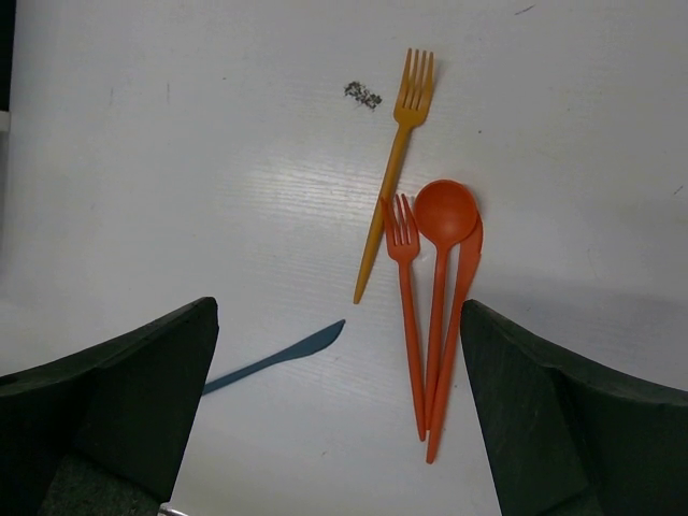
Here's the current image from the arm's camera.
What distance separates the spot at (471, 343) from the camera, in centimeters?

13.5 cm.

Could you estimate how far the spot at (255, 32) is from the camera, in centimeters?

32.5 cm.

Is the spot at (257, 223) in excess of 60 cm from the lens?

No.

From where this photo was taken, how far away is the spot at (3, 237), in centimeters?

44.0 cm.

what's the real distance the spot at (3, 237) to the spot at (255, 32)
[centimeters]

35.0 cm.

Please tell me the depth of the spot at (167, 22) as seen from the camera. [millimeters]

351 mm.

